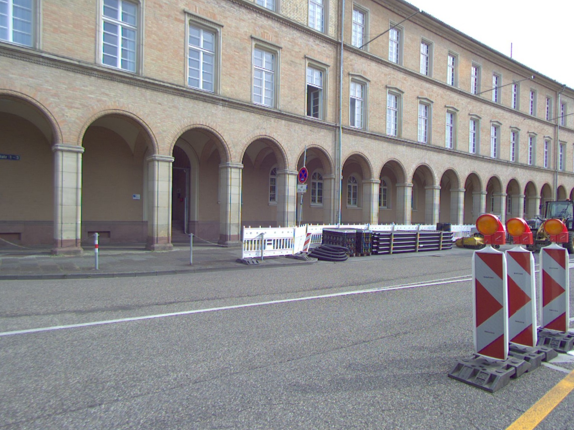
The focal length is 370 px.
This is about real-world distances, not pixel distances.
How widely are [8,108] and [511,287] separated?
52.6 ft

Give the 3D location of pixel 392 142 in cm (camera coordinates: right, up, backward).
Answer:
(632, 420, -2201)

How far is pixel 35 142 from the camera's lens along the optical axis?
1361 cm

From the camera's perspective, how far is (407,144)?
2275cm

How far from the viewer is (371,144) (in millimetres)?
20861

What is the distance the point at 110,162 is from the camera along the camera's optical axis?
602 inches

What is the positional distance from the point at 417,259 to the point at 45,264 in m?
11.7

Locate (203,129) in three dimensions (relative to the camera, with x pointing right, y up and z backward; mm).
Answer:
(-3467, 3403, -15045)

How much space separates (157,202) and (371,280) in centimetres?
852

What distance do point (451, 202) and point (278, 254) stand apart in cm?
1869

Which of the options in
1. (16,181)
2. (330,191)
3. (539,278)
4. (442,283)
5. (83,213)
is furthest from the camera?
(330,191)

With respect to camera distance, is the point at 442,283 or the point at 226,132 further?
the point at 226,132

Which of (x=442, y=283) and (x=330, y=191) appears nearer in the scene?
(x=442, y=283)

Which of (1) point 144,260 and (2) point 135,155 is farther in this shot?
(2) point 135,155

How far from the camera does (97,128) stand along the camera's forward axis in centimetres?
1493

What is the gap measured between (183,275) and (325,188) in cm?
1177

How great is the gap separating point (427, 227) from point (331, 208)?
509 cm

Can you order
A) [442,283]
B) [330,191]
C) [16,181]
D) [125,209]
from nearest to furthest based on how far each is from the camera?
[442,283], [16,181], [125,209], [330,191]

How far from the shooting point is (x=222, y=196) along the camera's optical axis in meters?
15.4

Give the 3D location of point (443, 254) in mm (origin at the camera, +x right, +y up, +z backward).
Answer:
(6462, -1572, -15123)

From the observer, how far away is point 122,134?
15.5 m

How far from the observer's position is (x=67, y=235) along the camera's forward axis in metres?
11.6

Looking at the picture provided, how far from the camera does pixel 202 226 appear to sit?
58.8ft
